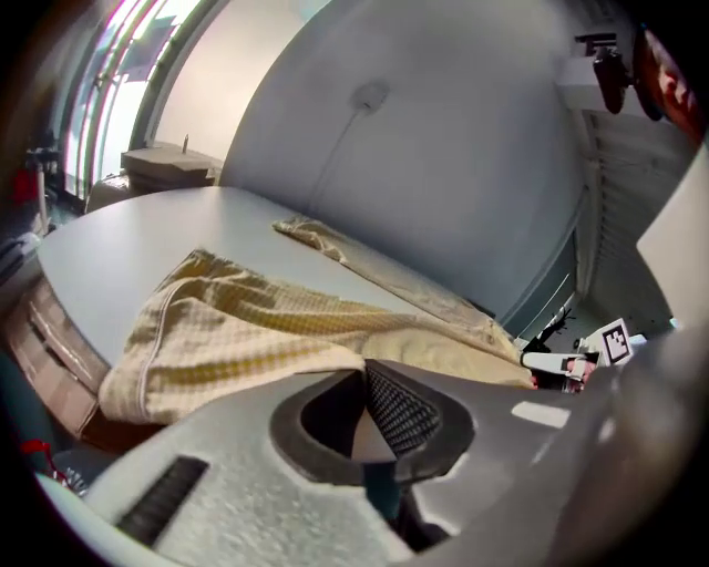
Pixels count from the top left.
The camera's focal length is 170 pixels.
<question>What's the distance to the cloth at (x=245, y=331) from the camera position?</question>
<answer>134 millimetres</answer>
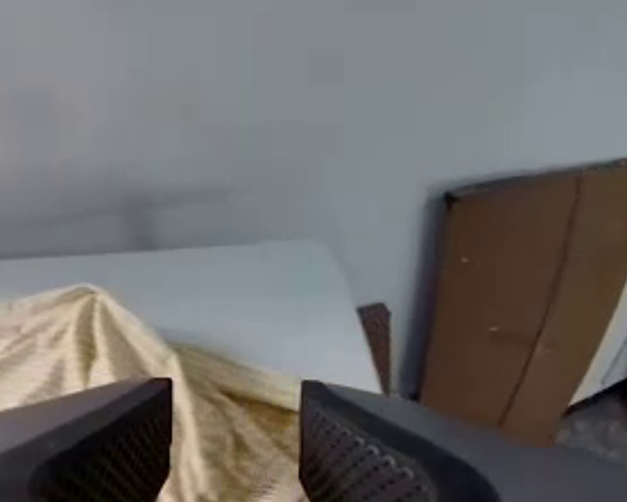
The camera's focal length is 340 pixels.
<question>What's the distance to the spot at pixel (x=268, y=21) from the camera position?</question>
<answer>392 millimetres</answer>
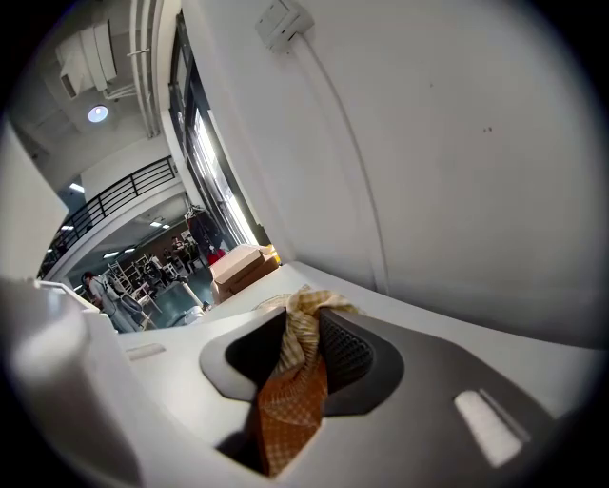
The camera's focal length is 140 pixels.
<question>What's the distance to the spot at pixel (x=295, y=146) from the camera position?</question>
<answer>244 millimetres</answer>
